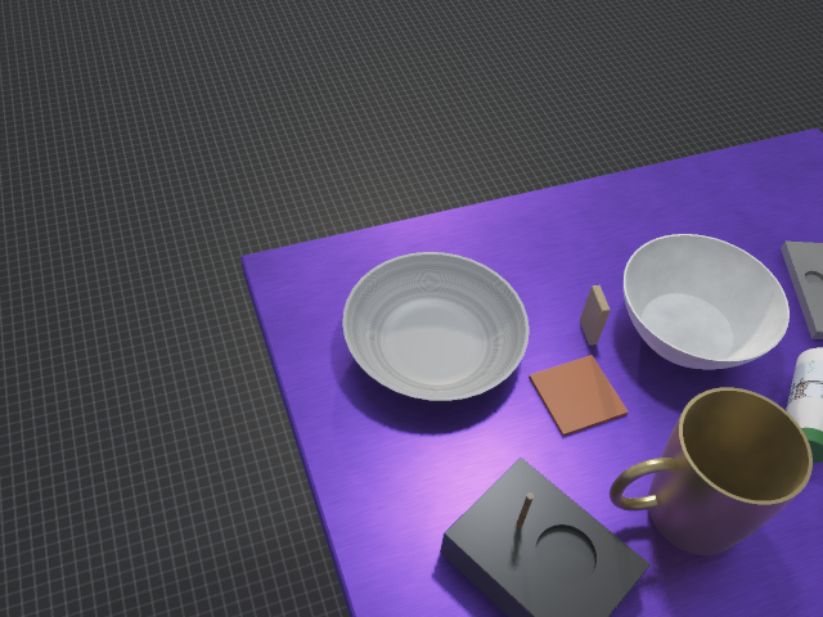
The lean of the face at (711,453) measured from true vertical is 6°.
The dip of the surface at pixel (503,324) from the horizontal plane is 40°.
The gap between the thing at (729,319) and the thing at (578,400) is 5 cm.
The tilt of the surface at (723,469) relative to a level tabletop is 82°.
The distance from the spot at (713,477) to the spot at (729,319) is 17 cm.
